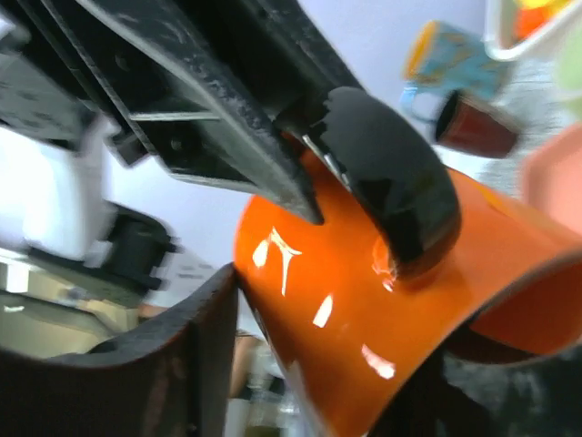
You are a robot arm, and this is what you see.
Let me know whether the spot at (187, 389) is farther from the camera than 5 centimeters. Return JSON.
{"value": true}

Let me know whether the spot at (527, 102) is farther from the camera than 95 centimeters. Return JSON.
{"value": false}

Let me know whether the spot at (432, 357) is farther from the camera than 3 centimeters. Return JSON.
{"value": true}

